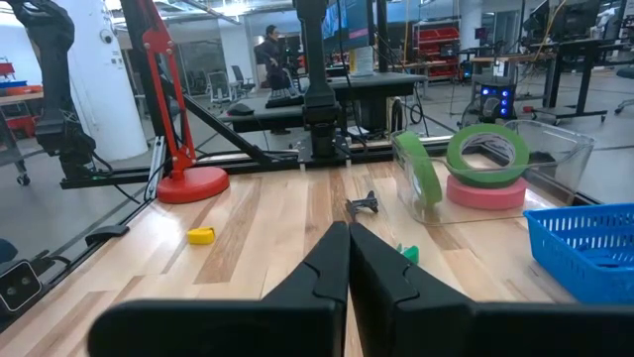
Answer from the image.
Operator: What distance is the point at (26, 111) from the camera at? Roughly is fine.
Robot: approx. 356 cm
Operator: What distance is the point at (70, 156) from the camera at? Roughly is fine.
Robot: approx. 75 cm
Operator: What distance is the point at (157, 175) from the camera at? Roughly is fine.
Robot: approx. 69 cm
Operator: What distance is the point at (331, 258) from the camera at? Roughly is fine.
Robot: approx. 8 cm
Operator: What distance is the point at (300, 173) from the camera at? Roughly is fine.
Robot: approx. 74 cm
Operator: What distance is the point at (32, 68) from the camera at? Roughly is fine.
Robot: approx. 337 cm
